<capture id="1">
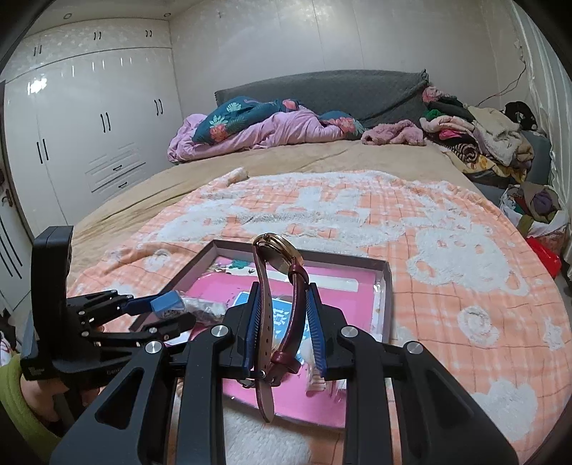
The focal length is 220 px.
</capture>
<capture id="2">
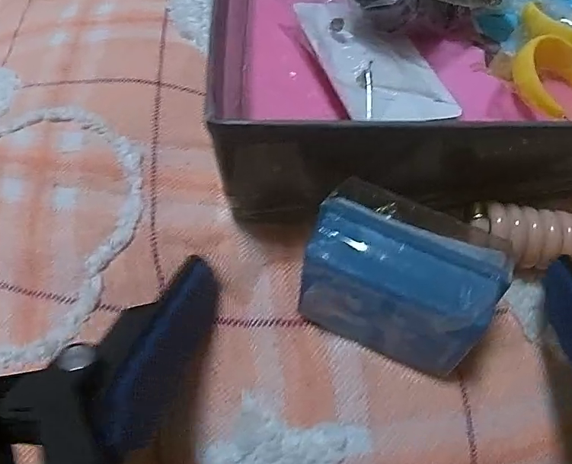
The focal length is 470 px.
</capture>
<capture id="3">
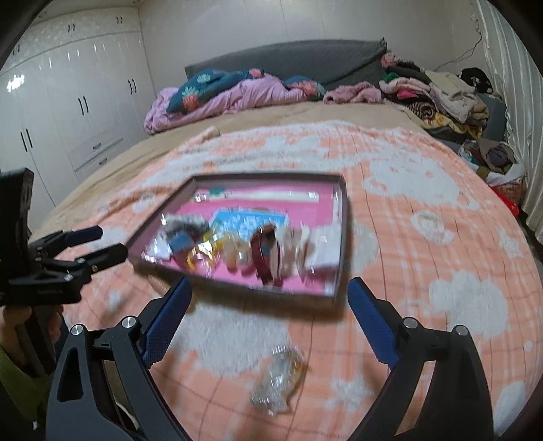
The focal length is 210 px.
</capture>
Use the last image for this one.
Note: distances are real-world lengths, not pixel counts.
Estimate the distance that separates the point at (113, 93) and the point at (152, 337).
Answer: About 286.8 centimeters.
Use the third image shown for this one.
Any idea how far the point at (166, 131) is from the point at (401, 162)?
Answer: About 164.4 centimeters.
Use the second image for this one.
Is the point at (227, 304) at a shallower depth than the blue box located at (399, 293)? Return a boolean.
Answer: False
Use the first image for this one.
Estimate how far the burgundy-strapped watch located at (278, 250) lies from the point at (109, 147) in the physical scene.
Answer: About 250.9 centimeters.
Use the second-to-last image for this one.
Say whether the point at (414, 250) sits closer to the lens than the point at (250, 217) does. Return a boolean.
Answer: True
